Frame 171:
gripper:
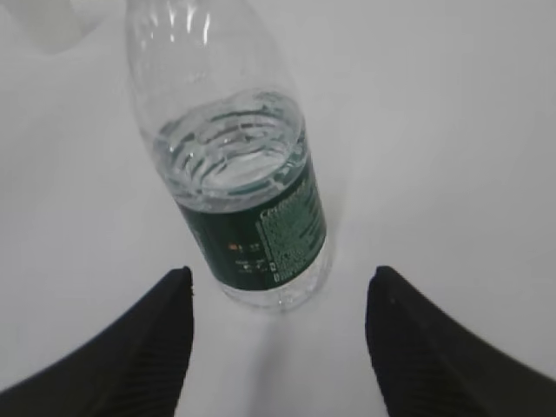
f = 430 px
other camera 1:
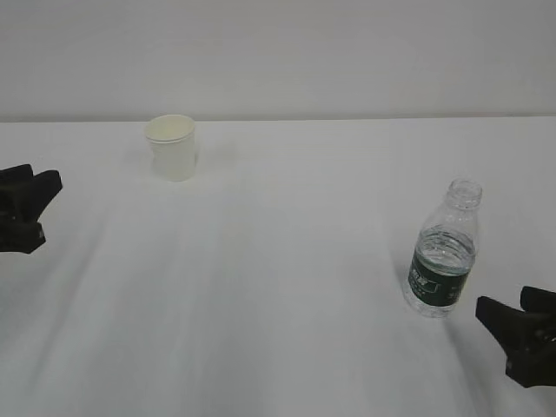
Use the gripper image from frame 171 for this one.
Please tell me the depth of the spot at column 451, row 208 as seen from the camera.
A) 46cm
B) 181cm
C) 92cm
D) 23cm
D) 23cm

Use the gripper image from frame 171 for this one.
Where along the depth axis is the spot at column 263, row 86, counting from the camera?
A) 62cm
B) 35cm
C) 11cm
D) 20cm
B) 35cm

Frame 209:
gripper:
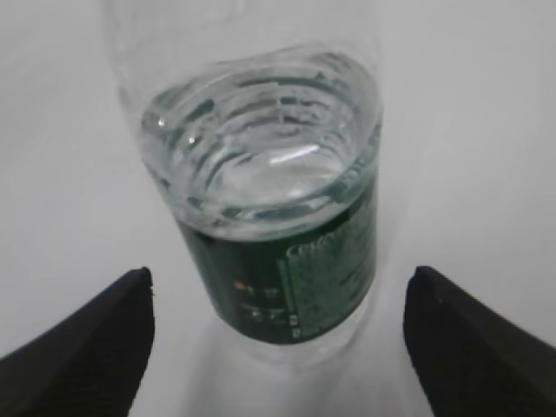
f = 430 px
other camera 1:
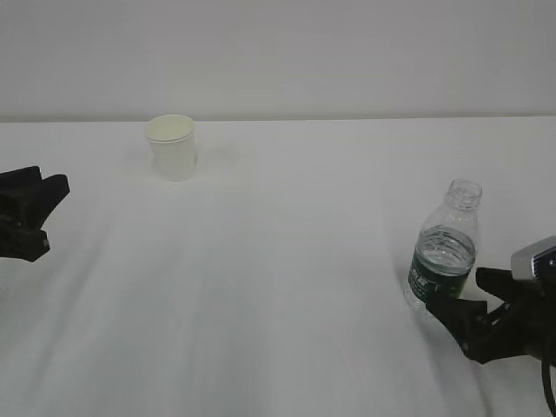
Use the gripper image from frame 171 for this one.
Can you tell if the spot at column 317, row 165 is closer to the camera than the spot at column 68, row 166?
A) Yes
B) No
A) Yes

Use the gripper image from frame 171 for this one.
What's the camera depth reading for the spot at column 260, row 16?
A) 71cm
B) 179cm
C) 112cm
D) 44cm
D) 44cm

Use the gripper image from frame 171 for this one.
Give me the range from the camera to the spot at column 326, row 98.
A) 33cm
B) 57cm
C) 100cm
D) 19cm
A) 33cm

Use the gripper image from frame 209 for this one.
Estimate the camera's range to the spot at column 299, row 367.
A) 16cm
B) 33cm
A) 16cm

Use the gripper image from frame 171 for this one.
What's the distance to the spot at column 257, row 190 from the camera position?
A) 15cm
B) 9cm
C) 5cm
A) 15cm

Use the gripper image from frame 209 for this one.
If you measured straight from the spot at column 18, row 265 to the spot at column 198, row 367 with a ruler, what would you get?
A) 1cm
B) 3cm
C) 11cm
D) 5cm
C) 11cm

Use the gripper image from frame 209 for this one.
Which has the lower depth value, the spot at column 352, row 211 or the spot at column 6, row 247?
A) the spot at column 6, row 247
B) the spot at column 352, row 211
B) the spot at column 352, row 211

